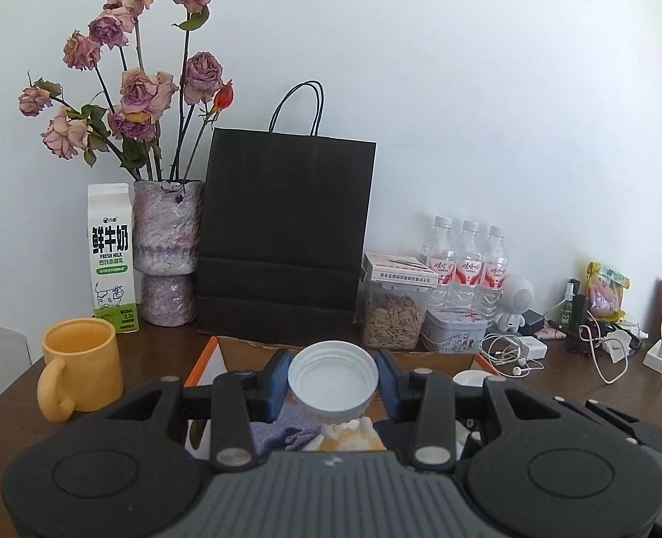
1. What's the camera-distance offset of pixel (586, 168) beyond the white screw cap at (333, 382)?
50.6 centimeters
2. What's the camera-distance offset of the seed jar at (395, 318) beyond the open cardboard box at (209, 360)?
21.1 centimeters
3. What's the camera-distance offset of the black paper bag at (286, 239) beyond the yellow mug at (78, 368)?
24.0 centimeters
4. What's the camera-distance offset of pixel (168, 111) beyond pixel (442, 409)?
44.4 centimeters
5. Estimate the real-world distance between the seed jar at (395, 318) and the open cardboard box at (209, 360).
31.1 centimeters
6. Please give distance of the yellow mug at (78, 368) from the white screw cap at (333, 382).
29.4 centimeters
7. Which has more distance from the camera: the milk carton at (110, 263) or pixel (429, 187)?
Pixel (429, 187)
